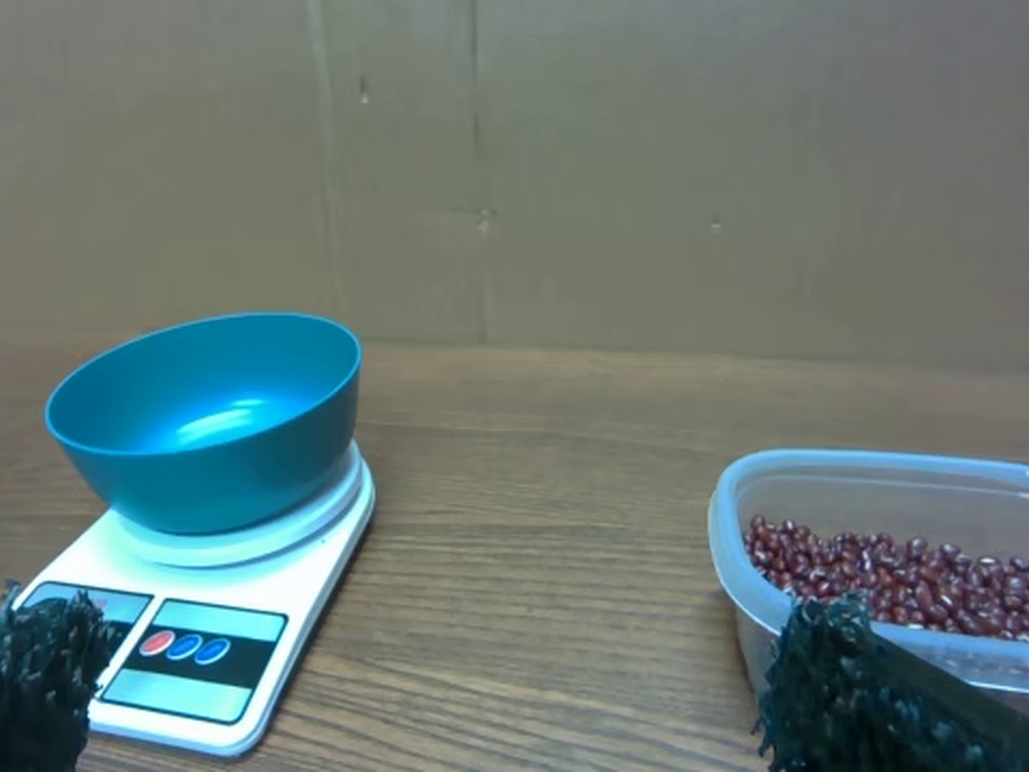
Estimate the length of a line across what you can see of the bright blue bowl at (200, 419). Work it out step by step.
Physical size ≈ 13.7 cm
Edges: (73, 460), (356, 389)
Size in pixels = √((356 − 73)² + (460 − 389)²) = 292 px
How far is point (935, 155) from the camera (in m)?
0.49
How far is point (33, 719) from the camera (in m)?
0.08
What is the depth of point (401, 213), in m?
0.62
